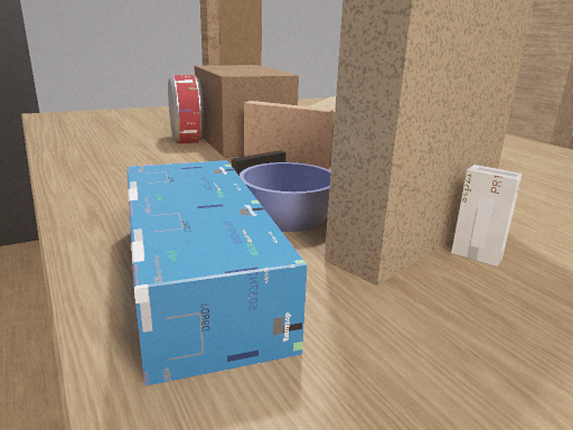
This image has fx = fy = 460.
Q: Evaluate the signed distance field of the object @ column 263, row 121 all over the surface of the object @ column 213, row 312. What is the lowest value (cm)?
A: 16.1 centimeters
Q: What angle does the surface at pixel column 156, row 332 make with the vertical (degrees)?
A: 0°
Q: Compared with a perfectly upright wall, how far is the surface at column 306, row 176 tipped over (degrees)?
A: 6°
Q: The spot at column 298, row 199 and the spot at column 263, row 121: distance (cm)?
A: 19.9 centimeters
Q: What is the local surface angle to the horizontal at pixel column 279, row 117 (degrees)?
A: 90°
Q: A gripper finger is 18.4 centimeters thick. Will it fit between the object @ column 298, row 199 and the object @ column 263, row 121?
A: no
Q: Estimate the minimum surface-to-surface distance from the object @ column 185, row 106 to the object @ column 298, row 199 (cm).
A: 19.5 centimeters
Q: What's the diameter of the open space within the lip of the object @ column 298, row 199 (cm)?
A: 7.3 centimeters
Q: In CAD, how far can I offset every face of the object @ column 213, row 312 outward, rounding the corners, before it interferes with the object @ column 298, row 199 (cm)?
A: 0.9 centimeters
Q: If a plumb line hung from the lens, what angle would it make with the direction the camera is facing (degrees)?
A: 67°
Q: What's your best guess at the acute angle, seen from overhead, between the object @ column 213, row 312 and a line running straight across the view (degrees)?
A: 71°
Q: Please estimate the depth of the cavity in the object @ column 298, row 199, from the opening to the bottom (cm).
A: 2.8 centimeters
